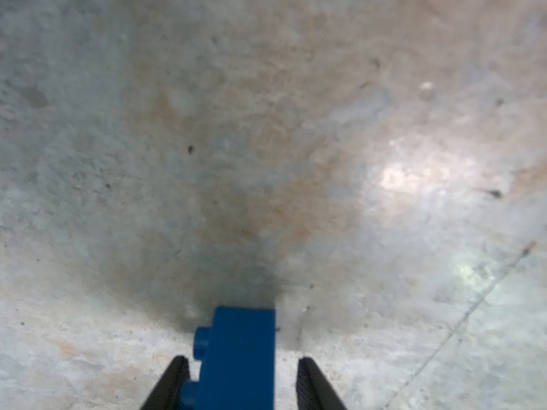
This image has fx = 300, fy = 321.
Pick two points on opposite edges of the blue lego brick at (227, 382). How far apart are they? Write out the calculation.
Physical span ≈ 2.3 cm
Edges: (186, 382), (273, 384)
Span in the image = sqrt((273 - 186)^2 + (384 - 382)^2) = 87 px
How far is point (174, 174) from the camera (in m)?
0.074
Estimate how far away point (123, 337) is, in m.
0.111
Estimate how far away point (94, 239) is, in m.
0.088
